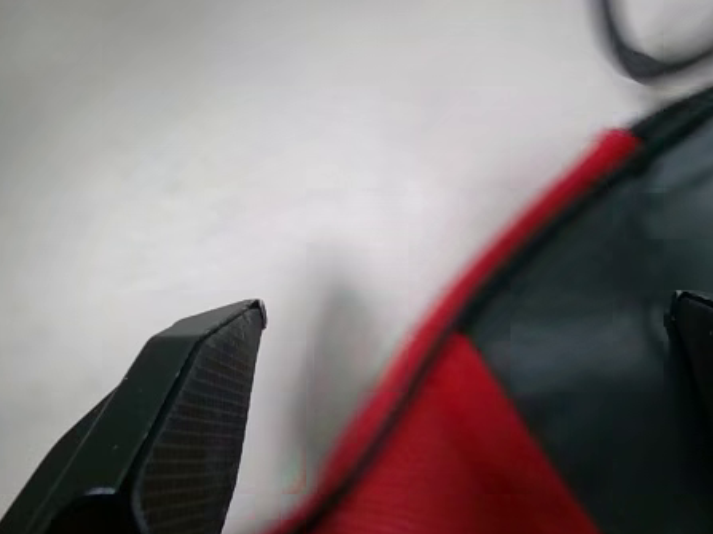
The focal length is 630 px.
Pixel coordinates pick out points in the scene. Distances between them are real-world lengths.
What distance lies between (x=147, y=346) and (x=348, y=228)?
5.7cm

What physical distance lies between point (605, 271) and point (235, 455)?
6.8cm

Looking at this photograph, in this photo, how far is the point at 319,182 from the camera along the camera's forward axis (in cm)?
13.3

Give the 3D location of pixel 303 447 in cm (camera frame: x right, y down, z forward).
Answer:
(-0.9, 3.1, 10.8)

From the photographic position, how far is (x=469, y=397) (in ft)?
0.337

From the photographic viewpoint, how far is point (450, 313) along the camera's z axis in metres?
0.111

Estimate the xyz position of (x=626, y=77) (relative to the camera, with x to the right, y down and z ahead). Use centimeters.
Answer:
(5.4, -3.8, 12.3)

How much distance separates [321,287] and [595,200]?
0.054 metres

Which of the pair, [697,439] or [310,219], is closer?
[697,439]

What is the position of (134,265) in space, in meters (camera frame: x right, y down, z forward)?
(-0.045, 0.000, 0.133)

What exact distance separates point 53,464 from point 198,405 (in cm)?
1.7

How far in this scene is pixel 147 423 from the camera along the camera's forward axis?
65 millimetres

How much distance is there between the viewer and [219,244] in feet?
0.432

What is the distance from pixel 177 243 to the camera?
13.3 centimetres

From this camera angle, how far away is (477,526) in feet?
0.315

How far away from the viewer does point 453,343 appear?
108 millimetres

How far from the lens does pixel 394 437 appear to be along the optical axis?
0.340 ft

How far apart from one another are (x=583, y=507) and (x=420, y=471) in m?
0.026

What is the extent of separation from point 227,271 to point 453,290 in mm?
46
